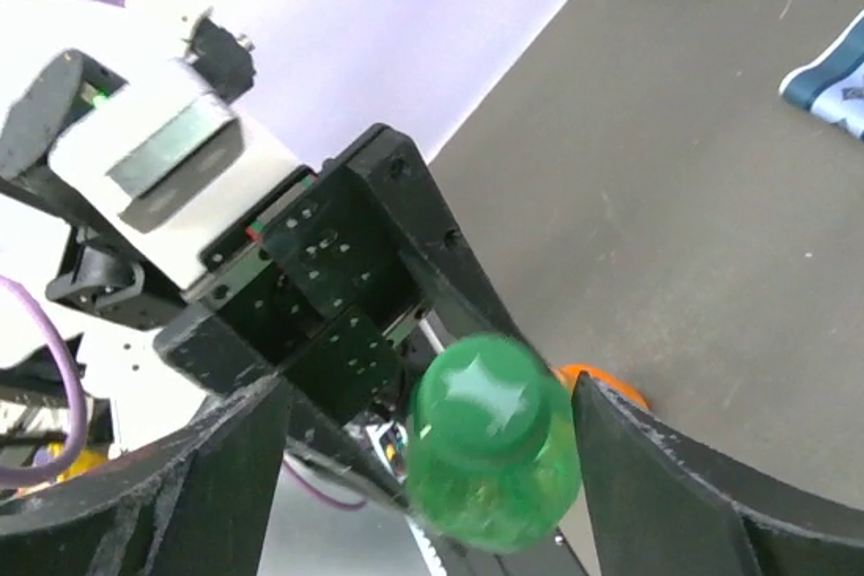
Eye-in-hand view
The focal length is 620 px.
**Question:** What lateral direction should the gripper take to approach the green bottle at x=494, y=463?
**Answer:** right

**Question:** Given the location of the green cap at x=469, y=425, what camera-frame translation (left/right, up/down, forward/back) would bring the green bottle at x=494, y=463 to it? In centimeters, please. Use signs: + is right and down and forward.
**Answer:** (-0.7, -1.0, 0.0)

